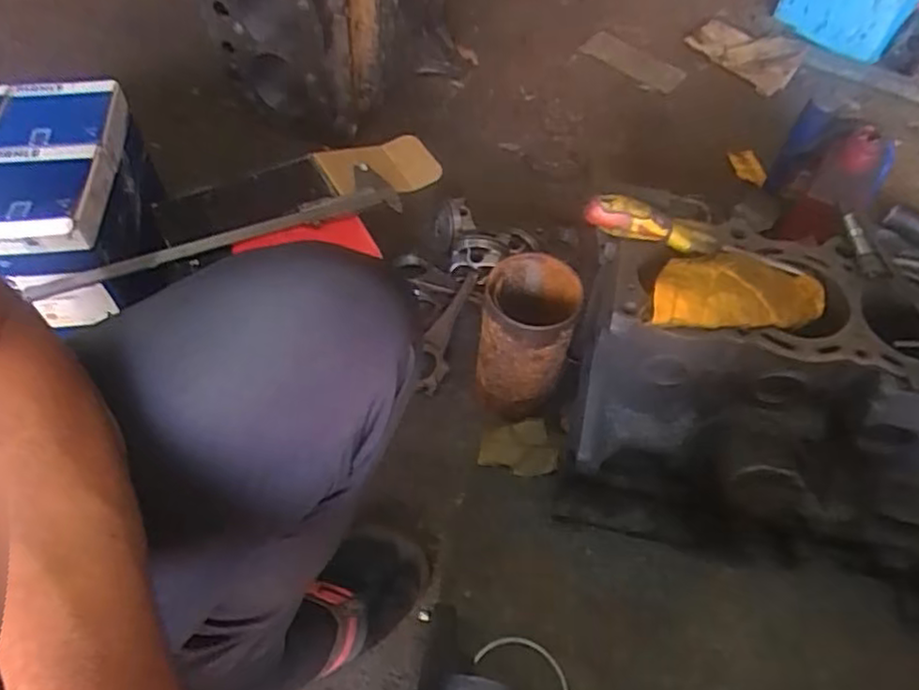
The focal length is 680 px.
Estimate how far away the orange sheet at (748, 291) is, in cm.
56.8
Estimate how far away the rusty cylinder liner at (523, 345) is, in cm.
75.6
